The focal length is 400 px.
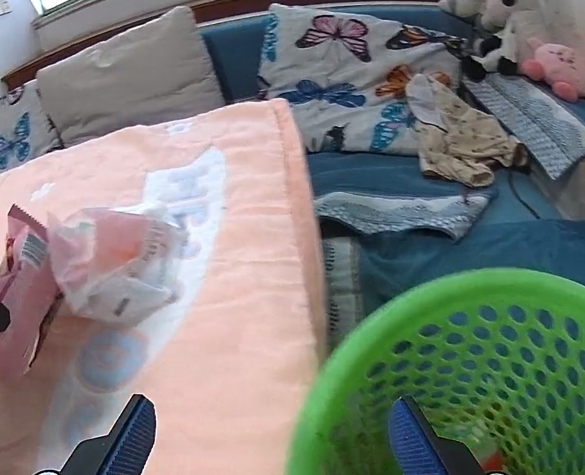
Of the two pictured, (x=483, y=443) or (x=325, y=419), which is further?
(x=483, y=443)

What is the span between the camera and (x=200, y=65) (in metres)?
1.11

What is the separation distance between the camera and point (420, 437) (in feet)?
0.29

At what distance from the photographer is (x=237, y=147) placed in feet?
1.46

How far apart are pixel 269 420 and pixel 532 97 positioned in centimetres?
100.7

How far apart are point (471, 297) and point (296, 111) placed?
3.112 feet

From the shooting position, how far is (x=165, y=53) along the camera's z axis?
106.6cm

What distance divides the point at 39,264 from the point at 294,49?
1.02 metres

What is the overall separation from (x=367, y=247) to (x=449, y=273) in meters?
0.16

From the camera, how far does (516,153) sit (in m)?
0.85

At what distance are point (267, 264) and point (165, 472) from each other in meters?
0.16

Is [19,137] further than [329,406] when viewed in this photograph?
Yes

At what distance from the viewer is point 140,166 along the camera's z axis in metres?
0.46

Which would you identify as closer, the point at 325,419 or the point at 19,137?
the point at 325,419

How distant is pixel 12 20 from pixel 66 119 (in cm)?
97.4

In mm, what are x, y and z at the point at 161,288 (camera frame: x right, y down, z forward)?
(-96, 35, 277)

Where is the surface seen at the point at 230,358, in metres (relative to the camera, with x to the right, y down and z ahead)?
(-0.037, 0.071, 0.227)

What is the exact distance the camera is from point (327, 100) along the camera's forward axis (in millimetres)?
1075

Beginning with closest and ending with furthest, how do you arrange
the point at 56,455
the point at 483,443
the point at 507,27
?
the point at 56,455 < the point at 483,443 < the point at 507,27

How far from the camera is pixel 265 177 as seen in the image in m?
0.38

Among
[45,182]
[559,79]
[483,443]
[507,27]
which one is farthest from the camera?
[507,27]

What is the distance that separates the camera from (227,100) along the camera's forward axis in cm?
122.2

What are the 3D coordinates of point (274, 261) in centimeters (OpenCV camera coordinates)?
(-1.3, 1.7, 28.7)
